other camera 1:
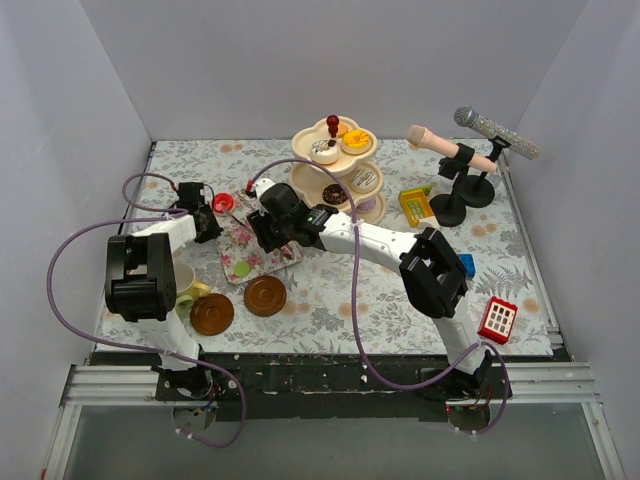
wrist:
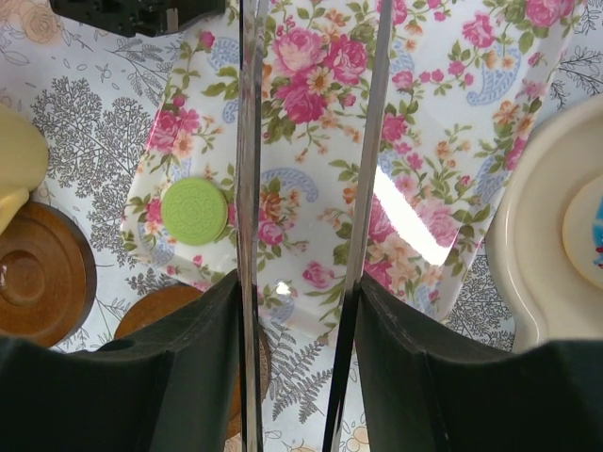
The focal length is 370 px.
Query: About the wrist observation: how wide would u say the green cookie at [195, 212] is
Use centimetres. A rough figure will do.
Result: 5 cm
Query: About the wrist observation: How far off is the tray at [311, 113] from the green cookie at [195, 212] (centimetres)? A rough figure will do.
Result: 10 cm
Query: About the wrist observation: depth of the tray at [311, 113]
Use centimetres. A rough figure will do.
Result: 23 cm
